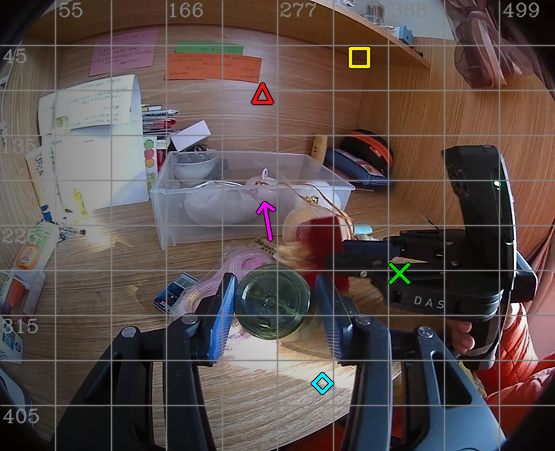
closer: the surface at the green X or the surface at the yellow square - the surface at the green X
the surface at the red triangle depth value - 424 mm
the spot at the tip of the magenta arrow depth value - 250 mm
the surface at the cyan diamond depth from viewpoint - 129 mm
